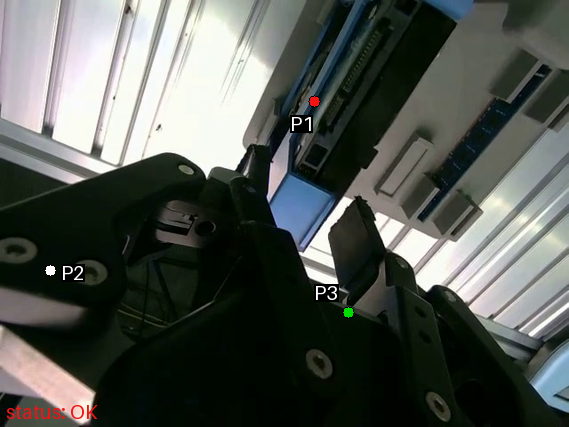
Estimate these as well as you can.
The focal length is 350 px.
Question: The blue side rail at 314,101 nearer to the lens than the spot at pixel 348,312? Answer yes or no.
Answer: No.

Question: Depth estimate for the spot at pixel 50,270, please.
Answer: In this image, the depth of the spot at pixel 50,270 is roughly 0.059 m.

